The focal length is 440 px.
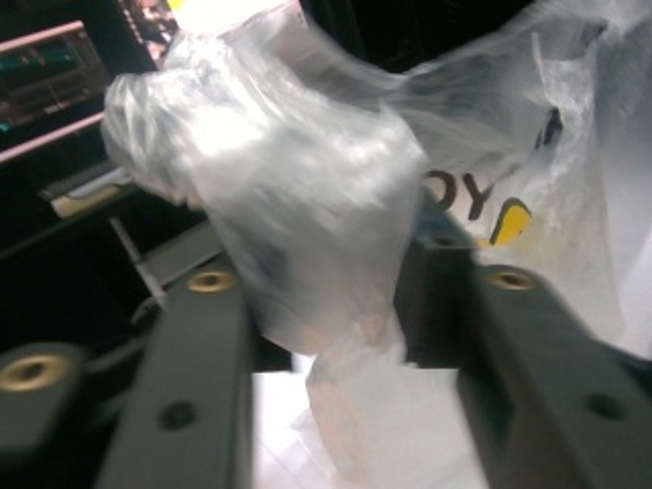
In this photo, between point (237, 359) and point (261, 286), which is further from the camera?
point (261, 286)

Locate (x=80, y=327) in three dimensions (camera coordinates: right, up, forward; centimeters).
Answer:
(-92.9, -31.2, 164.1)

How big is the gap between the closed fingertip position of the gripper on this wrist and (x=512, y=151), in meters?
0.098

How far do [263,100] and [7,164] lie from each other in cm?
156.1

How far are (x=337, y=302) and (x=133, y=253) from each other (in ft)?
5.342

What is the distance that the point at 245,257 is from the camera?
8.9 centimetres

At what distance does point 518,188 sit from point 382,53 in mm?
1468

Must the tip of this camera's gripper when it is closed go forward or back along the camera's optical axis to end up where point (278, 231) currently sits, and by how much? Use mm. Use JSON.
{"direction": "back", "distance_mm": 21}

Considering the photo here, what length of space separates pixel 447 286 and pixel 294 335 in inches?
1.32

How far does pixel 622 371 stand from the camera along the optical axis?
0.204 ft

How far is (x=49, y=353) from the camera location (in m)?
0.065

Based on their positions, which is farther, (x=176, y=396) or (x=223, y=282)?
(x=223, y=282)

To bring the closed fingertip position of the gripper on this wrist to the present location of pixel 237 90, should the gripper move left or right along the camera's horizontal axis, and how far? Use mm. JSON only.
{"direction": "left", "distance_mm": 22}

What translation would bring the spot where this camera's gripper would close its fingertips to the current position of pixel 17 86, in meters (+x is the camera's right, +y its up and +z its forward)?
(-0.925, 0.468, 1.181)

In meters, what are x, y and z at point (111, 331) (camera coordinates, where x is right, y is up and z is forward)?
(-0.830, -0.334, 1.679)

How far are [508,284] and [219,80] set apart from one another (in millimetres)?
75

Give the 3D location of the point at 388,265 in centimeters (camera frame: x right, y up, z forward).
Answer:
(1.3, -0.5, 9.5)

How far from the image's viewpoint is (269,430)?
1.285ft

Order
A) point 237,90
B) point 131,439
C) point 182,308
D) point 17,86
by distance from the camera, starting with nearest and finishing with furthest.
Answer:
point 131,439 < point 182,308 < point 237,90 < point 17,86

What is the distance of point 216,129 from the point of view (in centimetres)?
9.0

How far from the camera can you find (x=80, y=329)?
5.401 ft

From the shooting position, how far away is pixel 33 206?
152.8cm

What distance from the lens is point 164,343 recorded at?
0.068 m

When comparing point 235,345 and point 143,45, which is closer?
point 235,345

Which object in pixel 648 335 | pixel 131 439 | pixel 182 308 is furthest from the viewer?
pixel 648 335

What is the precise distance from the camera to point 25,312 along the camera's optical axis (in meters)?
1.566

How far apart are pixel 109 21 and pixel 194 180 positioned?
163.3 centimetres
